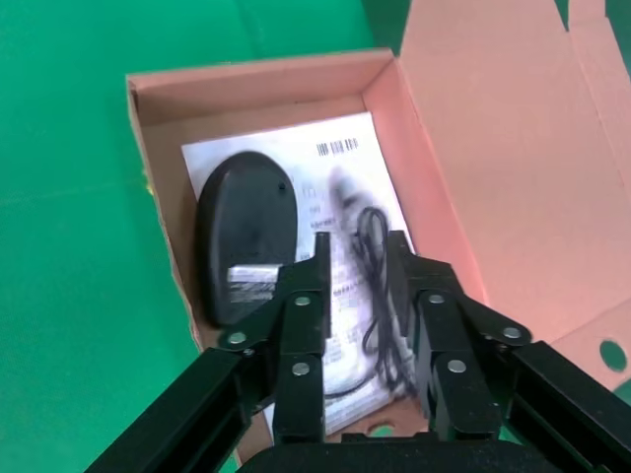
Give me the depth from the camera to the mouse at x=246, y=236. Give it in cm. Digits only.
26.2
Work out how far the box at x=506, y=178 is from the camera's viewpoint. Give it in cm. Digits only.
28.9
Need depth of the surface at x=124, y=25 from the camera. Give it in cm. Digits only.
28.7
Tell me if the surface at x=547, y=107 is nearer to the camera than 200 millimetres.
nope
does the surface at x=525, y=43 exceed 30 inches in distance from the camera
nope
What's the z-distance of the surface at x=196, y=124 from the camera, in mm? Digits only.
284
